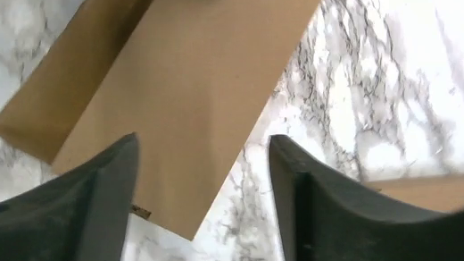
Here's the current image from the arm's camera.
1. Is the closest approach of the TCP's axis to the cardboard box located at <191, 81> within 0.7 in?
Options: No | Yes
No
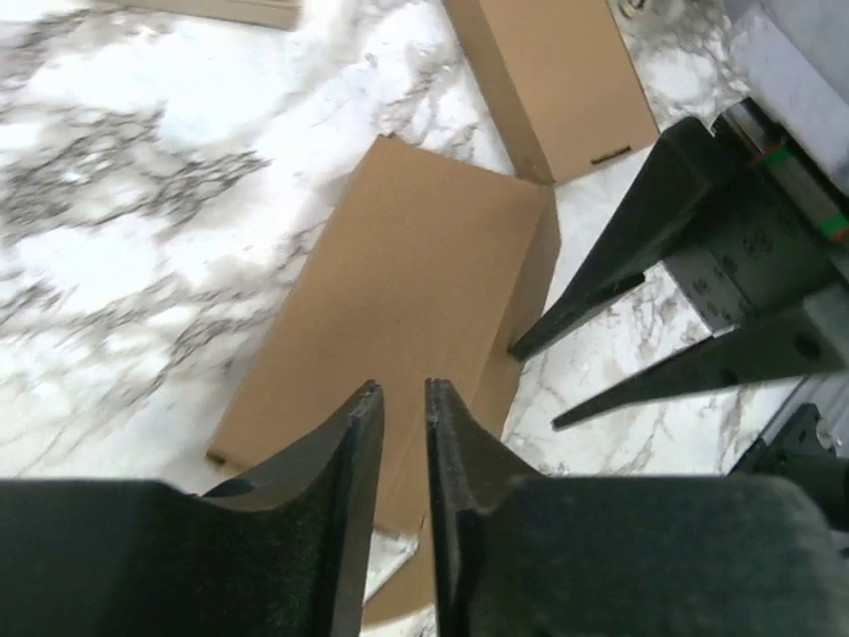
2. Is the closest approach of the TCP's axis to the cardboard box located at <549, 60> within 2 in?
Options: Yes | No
No
